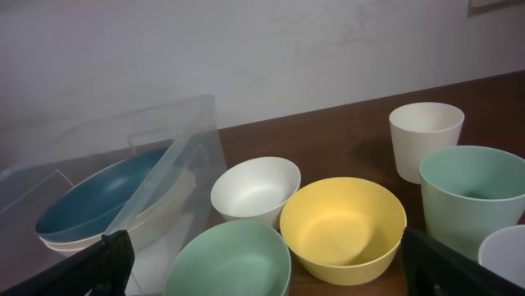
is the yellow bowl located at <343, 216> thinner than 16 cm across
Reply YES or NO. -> YES
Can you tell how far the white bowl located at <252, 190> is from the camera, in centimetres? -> 40.1 cm
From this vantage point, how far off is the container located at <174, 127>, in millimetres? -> 441 mm
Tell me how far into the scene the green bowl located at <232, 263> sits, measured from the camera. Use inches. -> 11.7 in
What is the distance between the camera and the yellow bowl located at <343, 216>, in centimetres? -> 31.7 cm
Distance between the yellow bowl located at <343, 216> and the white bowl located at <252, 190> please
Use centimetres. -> 14.1 cm
